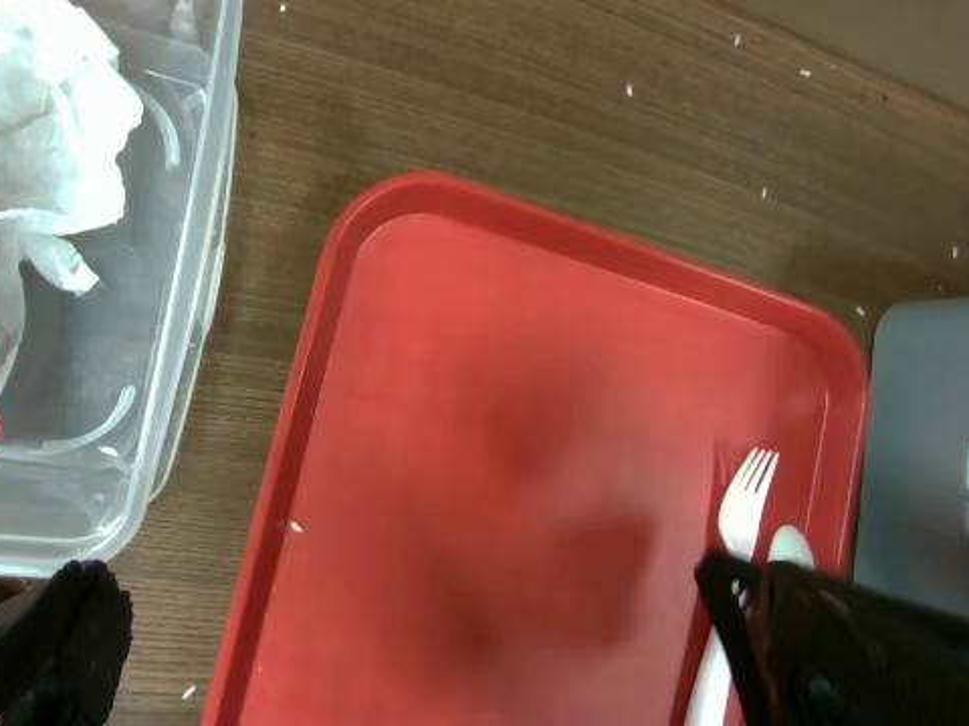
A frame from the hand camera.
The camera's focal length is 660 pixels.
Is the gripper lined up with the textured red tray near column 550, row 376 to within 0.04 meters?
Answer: No
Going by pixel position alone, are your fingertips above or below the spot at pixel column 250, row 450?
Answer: The fingertips appear below the spot at pixel column 250, row 450 in the frame.
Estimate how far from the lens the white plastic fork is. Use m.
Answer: The white plastic fork has a depth from the camera of 0.339 meters.
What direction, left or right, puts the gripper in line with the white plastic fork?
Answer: Horizontally, the white plastic fork is offset from the gripper to the right.
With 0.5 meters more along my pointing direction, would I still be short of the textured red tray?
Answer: No
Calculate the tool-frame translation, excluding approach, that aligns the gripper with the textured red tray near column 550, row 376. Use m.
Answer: The in-plane displacement from the gripper axis to the textured red tray near column 550, row 376 amounts to 0.052 meters right and 0.069 meters down.
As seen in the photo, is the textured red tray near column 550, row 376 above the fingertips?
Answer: Yes.
